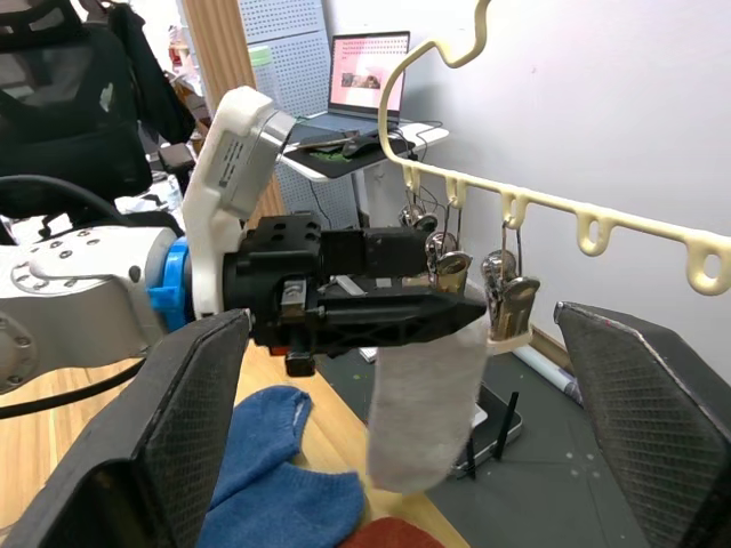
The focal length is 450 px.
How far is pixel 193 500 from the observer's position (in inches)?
2.77

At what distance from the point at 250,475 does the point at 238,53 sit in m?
0.380

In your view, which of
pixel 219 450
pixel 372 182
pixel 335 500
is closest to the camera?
pixel 219 450

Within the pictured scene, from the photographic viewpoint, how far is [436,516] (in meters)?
0.324

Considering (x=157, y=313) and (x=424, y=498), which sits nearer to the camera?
(x=157, y=313)

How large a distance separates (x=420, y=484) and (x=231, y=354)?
25.7 cm

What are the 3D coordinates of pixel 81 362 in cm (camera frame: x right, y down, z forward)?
(-13.1, 4.2, 20.3)

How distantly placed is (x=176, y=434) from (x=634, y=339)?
78 millimetres

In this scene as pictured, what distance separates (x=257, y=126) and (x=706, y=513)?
163 millimetres

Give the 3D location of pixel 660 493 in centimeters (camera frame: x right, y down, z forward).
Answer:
(4.7, 3.5, 6.9)

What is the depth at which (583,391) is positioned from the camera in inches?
3.84

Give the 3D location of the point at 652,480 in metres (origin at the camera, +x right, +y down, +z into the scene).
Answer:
(0.047, 0.034, 0.071)

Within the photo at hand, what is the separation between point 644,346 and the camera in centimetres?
7.5

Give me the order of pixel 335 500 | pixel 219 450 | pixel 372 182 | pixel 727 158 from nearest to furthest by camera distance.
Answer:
pixel 219 450 < pixel 335 500 < pixel 727 158 < pixel 372 182

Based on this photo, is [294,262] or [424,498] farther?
[424,498]

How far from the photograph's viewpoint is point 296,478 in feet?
1.141

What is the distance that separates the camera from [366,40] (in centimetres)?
124.7

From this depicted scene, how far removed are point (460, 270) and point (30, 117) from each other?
1289 millimetres

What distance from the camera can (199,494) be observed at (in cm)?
7.3

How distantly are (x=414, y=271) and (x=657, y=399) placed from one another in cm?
16.3

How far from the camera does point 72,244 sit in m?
0.205

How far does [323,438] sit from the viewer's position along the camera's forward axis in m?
0.388
